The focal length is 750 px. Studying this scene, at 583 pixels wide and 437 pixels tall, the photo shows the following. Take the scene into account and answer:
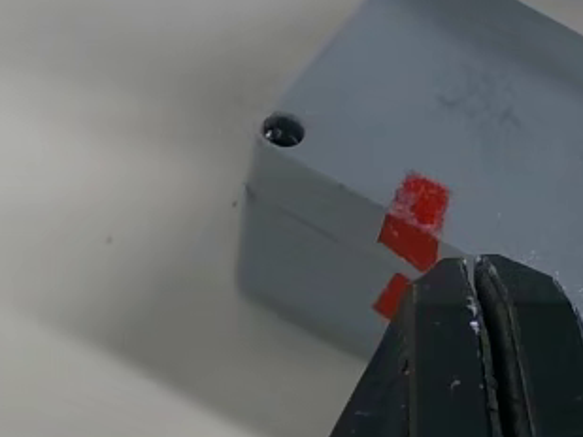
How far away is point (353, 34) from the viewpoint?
0.493ft

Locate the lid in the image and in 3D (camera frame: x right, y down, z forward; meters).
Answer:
[495, 140], at (0.039, -0.015, 0.140)

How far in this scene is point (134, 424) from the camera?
151 mm

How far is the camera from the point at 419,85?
0.145m

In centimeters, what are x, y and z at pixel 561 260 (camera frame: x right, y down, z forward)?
(4.8, 0.7, 12.6)

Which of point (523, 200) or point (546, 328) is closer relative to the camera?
point (546, 328)

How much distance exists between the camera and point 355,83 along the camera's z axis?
0.142m

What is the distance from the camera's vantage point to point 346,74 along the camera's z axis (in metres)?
0.143

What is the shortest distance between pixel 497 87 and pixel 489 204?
3.1cm

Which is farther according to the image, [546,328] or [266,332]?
[266,332]

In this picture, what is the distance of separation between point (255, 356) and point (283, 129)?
0.053 m

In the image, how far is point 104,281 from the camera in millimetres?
167

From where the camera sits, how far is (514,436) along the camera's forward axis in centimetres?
6.1

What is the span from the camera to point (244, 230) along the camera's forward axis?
152 millimetres

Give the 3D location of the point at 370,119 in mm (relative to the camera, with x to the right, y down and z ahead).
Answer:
(15, -18, 137)

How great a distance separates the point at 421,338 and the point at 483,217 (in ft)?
0.204

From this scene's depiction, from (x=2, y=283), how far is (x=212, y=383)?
4.9 centimetres

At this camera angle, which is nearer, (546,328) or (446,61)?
(546,328)
